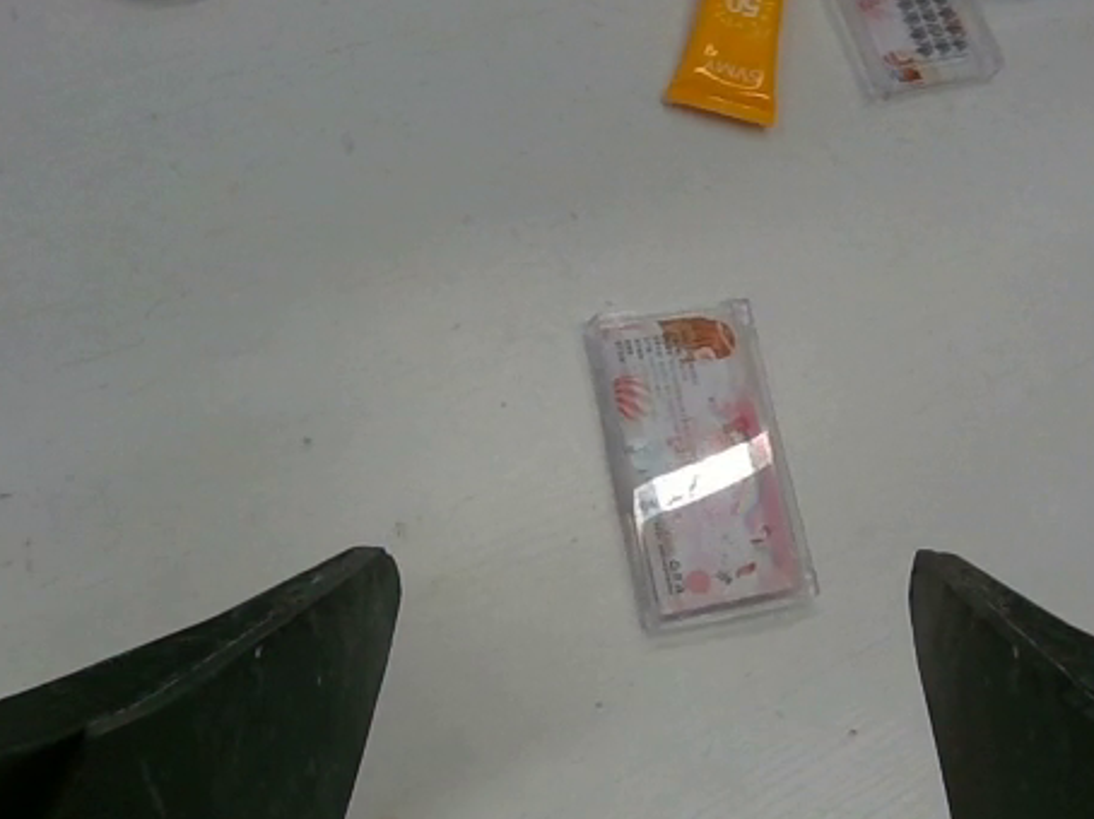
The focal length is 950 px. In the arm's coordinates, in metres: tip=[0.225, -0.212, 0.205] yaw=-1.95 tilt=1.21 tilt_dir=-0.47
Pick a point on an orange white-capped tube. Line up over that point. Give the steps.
Orange white-capped tube: pixel (743, 10)
Where the gripper would land: (552, 678)
Offset right in the image ≈ 0.064 m
Offset up in the image ≈ 0.271 m
Image right, in the arm's axes = (cos(yaw), sin(yaw)) = (cos(-1.95), sin(-1.95)) = (-0.370, -0.929)
Image up, in the arm's axes = (-sin(yaw), cos(yaw)) = (0.929, -0.370)
Move = offset right · image right + offset up · image up = 0.064 · (-0.370, -0.929) + 0.271 · (0.929, -0.370) = (0.228, -0.160) m
New position = tip + move = (0.225, -0.212) + (0.228, -0.160) = (0.453, -0.372) m
Length of the move = √(0.228² + (-0.160)²) = 0.279 m
Lined up before the move (within 0.02 m)? 0.279 ≥ 0.02, so no
